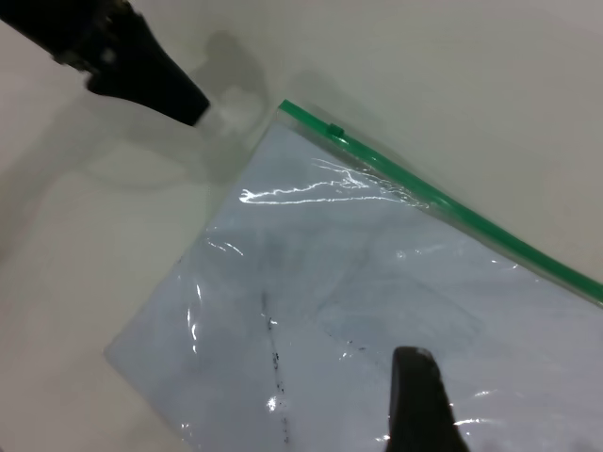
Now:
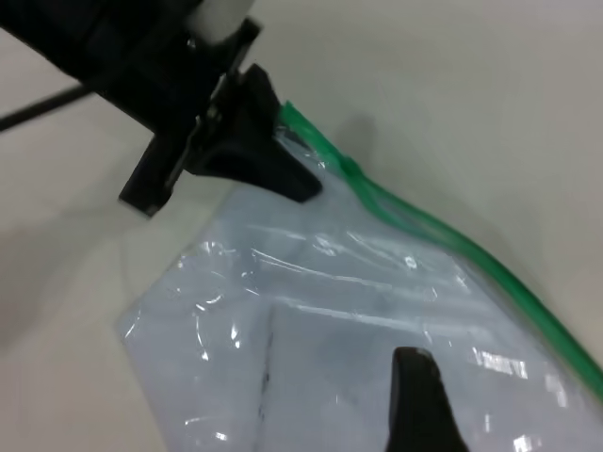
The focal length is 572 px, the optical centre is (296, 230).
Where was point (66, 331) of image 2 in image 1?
[90, 272]
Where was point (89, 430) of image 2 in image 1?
[122, 356]
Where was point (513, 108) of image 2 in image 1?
[497, 39]
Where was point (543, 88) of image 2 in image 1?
[522, 19]
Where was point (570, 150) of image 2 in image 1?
[549, 72]
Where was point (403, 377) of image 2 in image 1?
on the gripper
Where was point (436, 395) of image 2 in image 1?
on the gripper
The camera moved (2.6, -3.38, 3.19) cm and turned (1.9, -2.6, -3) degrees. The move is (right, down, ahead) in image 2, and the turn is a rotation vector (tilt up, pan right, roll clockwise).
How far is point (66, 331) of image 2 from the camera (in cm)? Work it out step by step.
In image 1: (90, 272)
Lens distortion: small
Without the rotation = (90, 272) rotated by (-1.9, 2.6, 3) degrees = (116, 280)
Shift in y = 280 - 331 = -51 px
Pixels from centre = 280 - 230 = 50 px
Depth = (focal length * move down - pixels from centre * move ahead) / shift = (572 * (-3.38) - 50 * 3.19) / (-51) = (-1933.36 - 159.5) / (-51) = -2092.86 / (-51) = 41.0 cm
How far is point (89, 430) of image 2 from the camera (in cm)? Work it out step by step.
In image 1: (122, 356)
Lens distortion: small
Without the rotation = (122, 356) rotated by (-1.9, 2.6, 3) degrees = (142, 366)
Shift in y = 366 - 430 = -64 px
Pixels from centre = 366 - 230 = 136 px
Depth = (focal length * move down - pixels from centre * move ahead) / shift = (572 * (-3.38) - 136 * 3.19) / (-64) = (-1933.36 - 433.84) / (-64) = -2367.2 / (-64) = 37.0 cm
